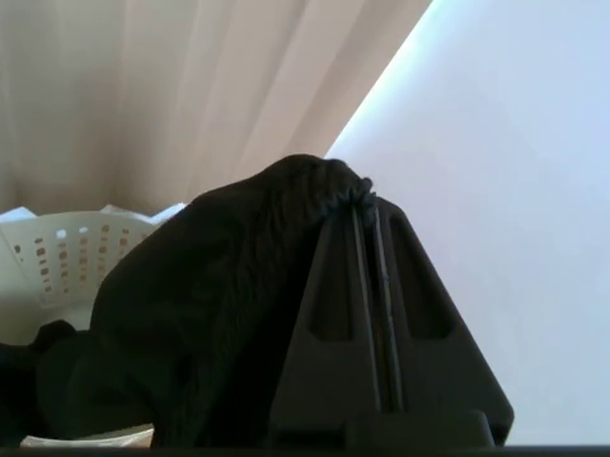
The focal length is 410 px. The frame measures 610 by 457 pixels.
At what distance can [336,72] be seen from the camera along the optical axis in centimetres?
85.8

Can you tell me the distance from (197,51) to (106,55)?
14.5 centimetres

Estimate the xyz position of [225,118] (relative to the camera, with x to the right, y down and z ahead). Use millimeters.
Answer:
(-166, -235, 893)

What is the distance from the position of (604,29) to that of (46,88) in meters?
0.845

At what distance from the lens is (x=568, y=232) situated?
557mm

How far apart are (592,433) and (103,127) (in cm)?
96.0

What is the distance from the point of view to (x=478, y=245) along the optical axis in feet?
2.251

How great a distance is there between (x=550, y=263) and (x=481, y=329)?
0.566ft

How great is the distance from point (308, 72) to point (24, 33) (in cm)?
47.0

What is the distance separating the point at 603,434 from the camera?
526 mm

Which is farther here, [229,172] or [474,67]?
[229,172]

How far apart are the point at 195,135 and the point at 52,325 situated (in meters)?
0.470

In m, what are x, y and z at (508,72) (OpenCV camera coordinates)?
(0.326, -0.248, 0.631)

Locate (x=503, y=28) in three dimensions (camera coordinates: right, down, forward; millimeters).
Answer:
(320, -322, 636)

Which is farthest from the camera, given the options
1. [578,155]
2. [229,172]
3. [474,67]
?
[229,172]

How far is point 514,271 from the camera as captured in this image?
2.068 ft

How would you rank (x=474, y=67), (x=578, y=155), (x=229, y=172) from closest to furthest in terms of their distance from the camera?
(x=578, y=155), (x=474, y=67), (x=229, y=172)

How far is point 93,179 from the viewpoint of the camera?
0.944 m

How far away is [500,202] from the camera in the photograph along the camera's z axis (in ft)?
2.132

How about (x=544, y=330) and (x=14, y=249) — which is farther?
(x=14, y=249)

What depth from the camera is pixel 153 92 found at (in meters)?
0.781

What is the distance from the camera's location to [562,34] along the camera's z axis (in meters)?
0.557

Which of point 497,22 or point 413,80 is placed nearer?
point 497,22
